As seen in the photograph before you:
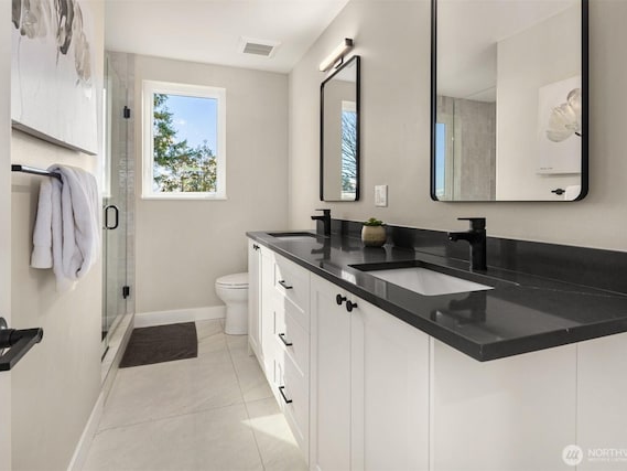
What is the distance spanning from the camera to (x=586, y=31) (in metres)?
1.03

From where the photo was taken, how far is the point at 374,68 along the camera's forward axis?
2159 mm

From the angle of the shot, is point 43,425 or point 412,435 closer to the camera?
point 412,435

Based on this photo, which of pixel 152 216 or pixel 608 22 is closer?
pixel 608 22

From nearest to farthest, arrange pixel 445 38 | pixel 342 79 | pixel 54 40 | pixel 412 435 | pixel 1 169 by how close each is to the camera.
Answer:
pixel 1 169
pixel 412 435
pixel 54 40
pixel 445 38
pixel 342 79

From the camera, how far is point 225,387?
2.25 metres

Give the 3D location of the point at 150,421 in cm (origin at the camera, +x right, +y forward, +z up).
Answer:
(-82, 190, -94)

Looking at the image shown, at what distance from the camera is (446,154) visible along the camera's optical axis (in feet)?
5.23

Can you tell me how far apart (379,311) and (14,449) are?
1.03 meters

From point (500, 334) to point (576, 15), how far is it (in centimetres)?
97

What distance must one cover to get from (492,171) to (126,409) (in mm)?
2102

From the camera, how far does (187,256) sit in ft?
11.4

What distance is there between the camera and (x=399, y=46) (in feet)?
6.28

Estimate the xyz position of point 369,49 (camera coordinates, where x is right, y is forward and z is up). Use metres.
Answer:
(0.33, 2.20, 1.08)

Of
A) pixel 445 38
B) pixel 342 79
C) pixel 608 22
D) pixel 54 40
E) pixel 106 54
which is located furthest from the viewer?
pixel 106 54

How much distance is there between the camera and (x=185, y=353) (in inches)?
109

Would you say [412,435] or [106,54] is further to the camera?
[106,54]

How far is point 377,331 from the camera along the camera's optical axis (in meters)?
0.96

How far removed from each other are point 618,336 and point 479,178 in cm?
74

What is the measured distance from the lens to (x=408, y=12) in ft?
6.03

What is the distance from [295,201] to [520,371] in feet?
9.36

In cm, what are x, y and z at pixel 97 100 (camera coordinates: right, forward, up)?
(-102, 178, 64)

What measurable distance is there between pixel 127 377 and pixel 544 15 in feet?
8.95
